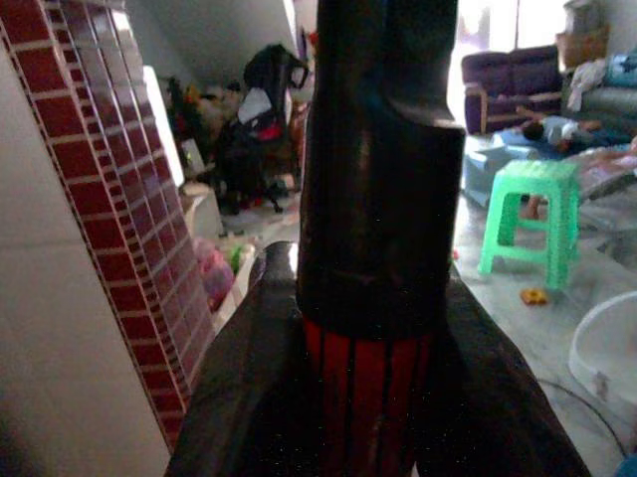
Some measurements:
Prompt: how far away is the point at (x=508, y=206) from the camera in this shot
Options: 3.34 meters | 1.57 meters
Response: 1.57 meters

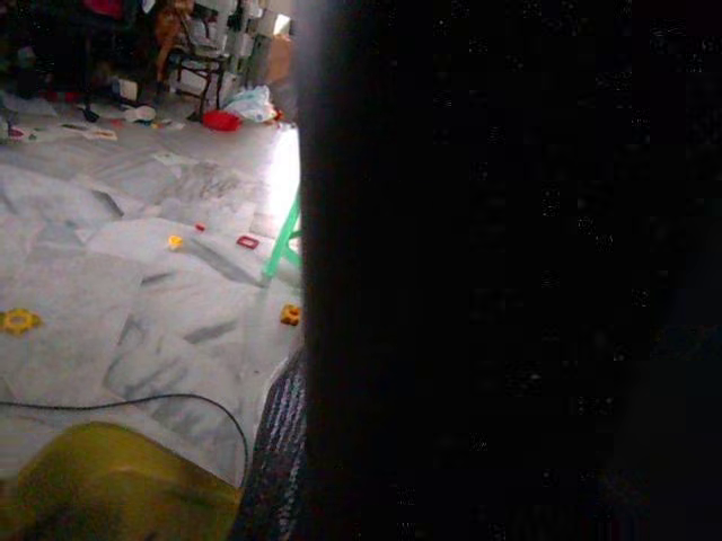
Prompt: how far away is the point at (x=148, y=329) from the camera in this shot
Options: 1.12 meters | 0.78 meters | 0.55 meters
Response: 1.12 meters

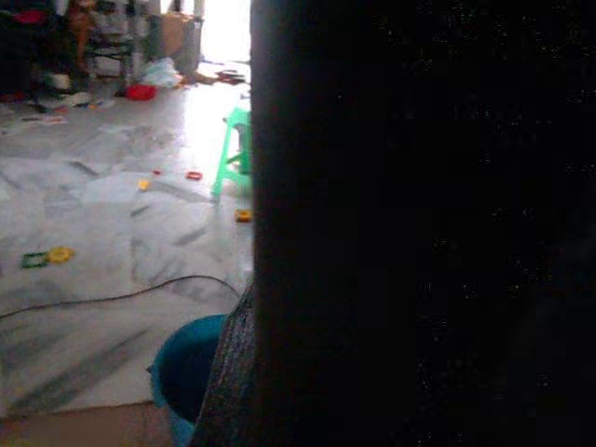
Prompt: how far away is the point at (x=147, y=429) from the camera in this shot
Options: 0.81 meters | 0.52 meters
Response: 0.81 meters

